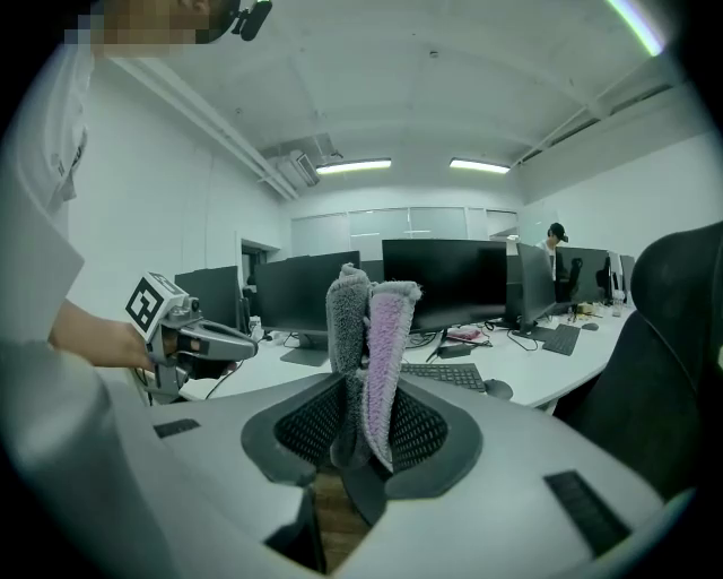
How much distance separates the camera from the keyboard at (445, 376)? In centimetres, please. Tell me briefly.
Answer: The keyboard at (445, 376) sits 46.1 centimetres from the camera.
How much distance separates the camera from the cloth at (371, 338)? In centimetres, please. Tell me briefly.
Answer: The cloth at (371, 338) sits 8.4 centimetres from the camera.
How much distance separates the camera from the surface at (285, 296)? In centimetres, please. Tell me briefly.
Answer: The surface at (285, 296) sits 71.7 centimetres from the camera.
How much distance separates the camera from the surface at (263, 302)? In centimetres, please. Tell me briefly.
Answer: The surface at (263, 302) sits 75.8 centimetres from the camera.
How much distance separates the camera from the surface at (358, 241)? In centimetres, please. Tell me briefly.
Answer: The surface at (358, 241) sits 322.7 centimetres from the camera.
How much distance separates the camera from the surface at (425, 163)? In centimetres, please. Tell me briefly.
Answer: The surface at (425, 163) sits 295.7 centimetres from the camera.
